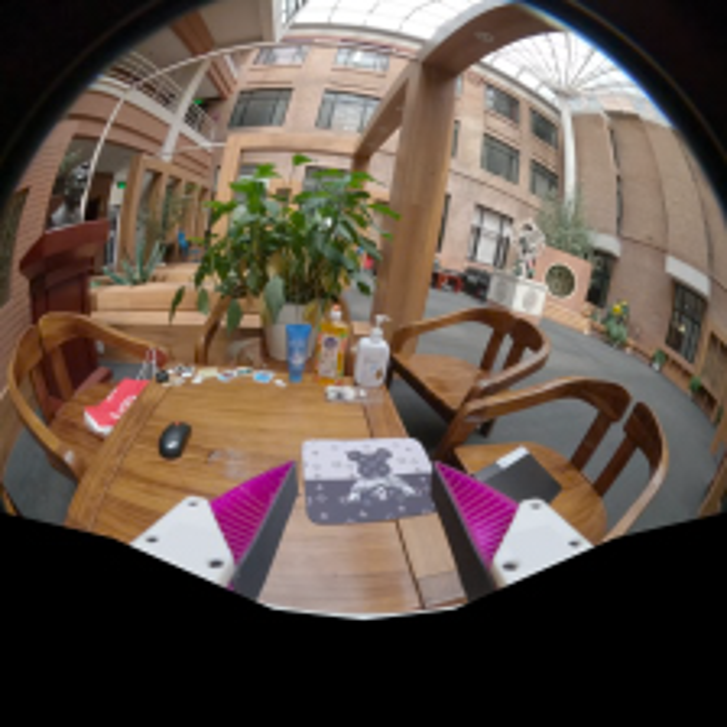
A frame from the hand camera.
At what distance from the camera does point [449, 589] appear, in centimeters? Point [449, 589] sits about 28.6 centimeters away.
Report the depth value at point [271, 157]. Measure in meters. Estimated at 5.186 meters.
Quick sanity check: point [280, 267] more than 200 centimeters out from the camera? Nope
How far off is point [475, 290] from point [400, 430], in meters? Somewhere around 7.094 meters.
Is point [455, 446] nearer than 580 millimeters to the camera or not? Nope
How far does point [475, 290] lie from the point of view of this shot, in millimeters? Looks like 6833 millimeters.
